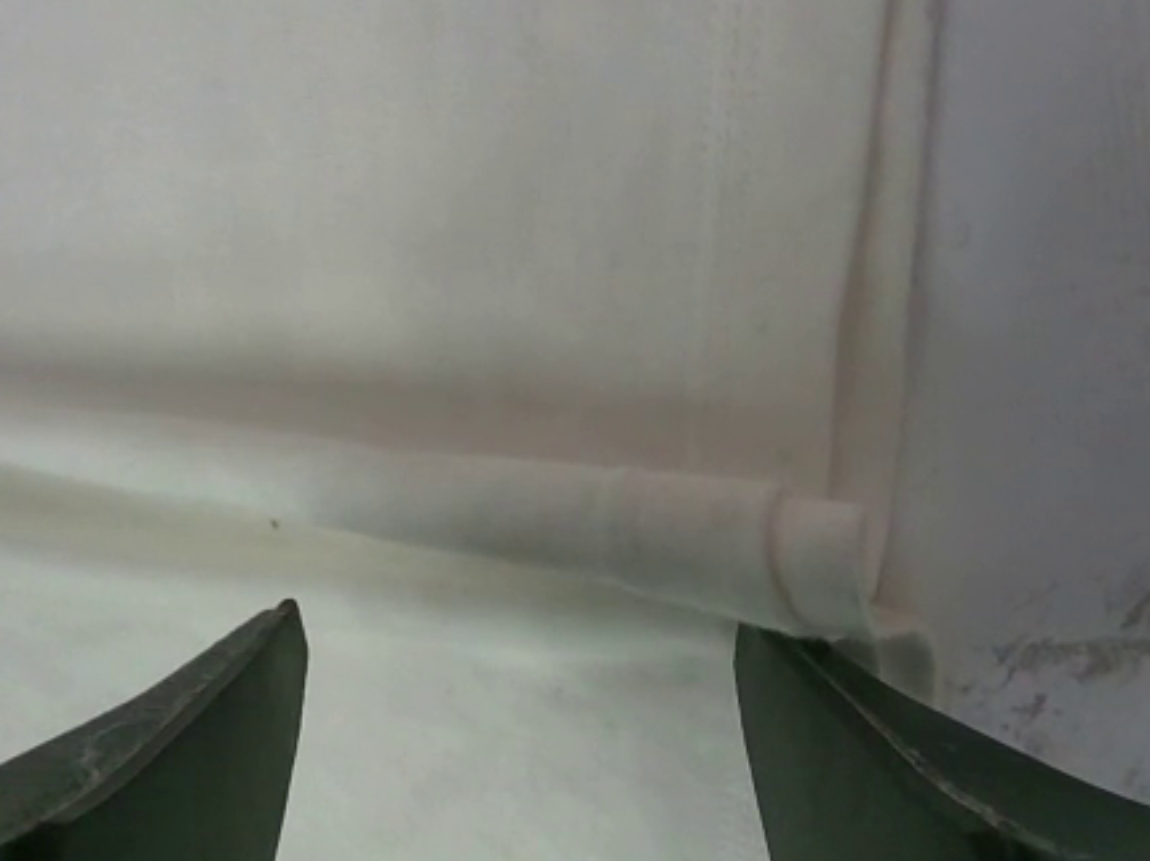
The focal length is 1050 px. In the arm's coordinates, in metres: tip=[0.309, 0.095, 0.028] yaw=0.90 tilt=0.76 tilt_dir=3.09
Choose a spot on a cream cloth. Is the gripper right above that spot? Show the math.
Cream cloth: at (391, 236)
Where the gripper would land: (570, 600)
Error right in the picture ≈ -0.031 m
Error up in the picture ≈ 0.054 m
Picture right, in the arm's axes = (cos(yaw), sin(yaw)) = (cos(0.90), sin(0.90)) = (0.622, 0.783)
Picture up, in the arm's axes = (-sin(yaw), cos(yaw)) = (-0.783, 0.622)
Move = error right × picture right + error up × picture up = -0.031 × (0.622, 0.783) + 0.054 × (-0.783, 0.622) = (-0.062, 0.009) m
Goal = tip + move = (0.309, 0.095) + (-0.062, 0.009) = (0.247, 0.104) m
Length of the move = √((-0.062)² + 0.009²) = 0.063 m
Lined up (within 0.02 m)? 0.063 ≥ 0.02, so no
